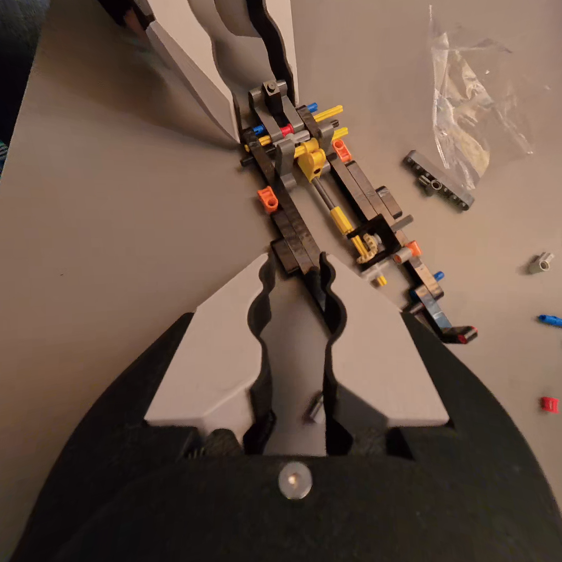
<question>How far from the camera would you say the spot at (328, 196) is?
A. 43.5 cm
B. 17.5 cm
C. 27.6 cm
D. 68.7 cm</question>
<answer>B</answer>
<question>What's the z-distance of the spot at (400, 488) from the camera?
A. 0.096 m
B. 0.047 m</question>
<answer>B</answer>
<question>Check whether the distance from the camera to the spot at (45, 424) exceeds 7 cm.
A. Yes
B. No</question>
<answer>A</answer>
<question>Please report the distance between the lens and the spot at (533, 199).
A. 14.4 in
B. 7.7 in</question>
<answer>B</answer>
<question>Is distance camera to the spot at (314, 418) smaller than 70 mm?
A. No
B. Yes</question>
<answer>A</answer>
